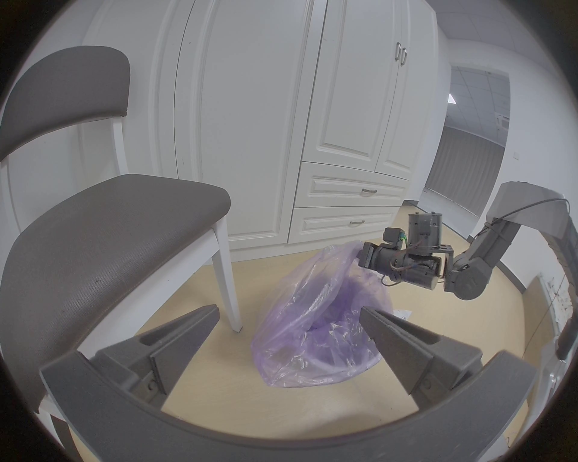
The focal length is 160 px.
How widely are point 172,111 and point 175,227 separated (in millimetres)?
406

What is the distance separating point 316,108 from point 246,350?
779 mm

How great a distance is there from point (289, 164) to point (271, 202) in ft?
0.489

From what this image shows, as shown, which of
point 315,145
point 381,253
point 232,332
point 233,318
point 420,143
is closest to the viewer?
point 381,253

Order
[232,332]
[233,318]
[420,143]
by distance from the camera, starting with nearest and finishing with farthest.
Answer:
[233,318] < [232,332] < [420,143]

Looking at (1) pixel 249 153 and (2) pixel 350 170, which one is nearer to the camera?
(1) pixel 249 153

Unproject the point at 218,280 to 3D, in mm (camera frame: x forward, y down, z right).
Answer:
(287, 97, -140)

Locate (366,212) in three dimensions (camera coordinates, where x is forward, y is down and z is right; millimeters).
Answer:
(800, -104, 430)

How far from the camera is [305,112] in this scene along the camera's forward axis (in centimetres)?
42.1

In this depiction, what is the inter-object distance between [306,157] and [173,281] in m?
0.517

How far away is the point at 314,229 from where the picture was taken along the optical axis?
725 millimetres

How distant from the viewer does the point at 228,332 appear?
0.417m

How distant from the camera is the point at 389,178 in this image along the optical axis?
28.45 inches

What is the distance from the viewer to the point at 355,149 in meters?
0.561

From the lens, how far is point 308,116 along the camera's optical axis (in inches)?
16.98

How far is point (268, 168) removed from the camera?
19.26 inches

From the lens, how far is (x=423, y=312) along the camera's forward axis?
1.715 ft

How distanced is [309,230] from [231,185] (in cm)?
40.0

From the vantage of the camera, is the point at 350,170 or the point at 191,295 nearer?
the point at 191,295

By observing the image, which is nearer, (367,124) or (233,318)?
(233,318)

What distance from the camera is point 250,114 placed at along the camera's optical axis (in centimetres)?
37.5

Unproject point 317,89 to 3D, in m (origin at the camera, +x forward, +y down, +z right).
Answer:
(0.384, -0.451, 0.093)

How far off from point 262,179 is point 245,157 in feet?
0.305
